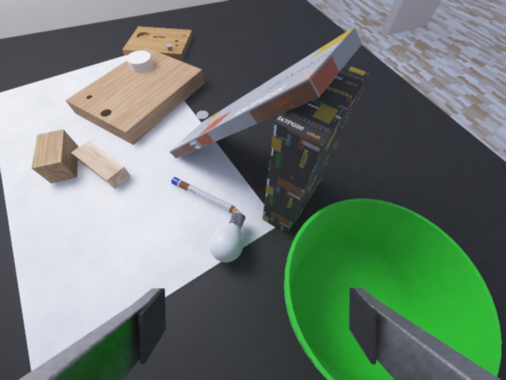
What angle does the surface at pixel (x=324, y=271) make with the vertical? around 90°
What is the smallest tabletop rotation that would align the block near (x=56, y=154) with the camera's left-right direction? around 71°
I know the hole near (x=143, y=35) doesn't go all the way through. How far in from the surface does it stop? around 0.6 cm
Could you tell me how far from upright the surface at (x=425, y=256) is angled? around 9°
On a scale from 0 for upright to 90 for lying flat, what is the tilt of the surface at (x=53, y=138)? around 90°
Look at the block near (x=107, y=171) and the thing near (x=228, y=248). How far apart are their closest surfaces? around 15.6 cm
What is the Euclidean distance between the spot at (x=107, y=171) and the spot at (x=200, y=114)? around 16.9 cm
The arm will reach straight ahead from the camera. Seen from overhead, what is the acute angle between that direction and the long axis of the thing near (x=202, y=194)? around 64°
